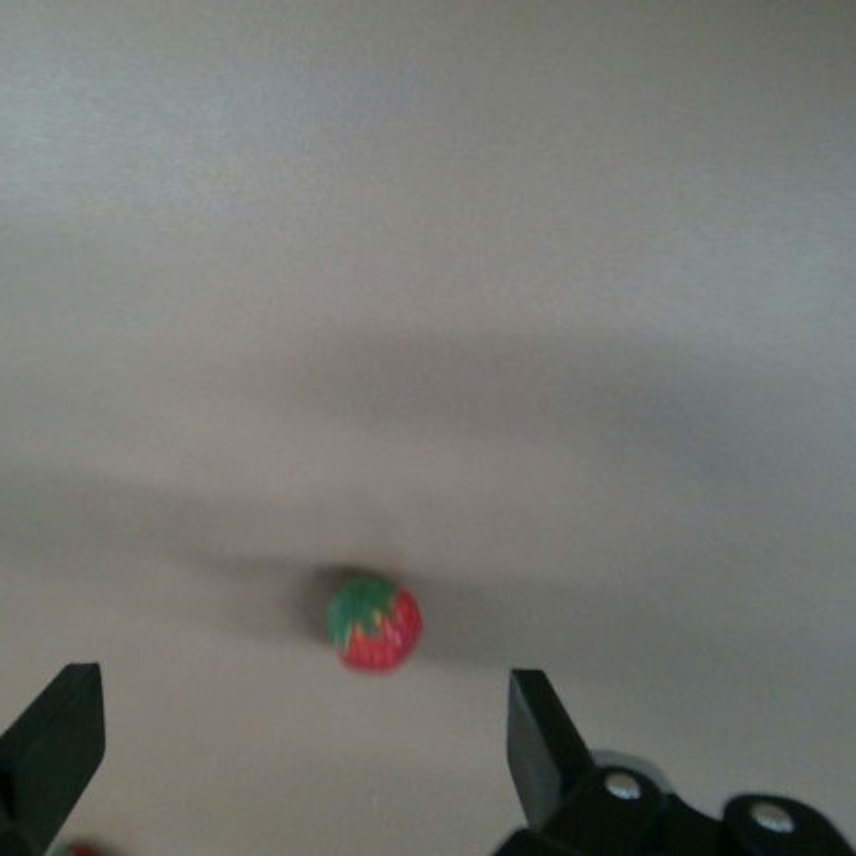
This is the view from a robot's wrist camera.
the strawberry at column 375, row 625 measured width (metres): 0.03
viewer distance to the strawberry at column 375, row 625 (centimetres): 22
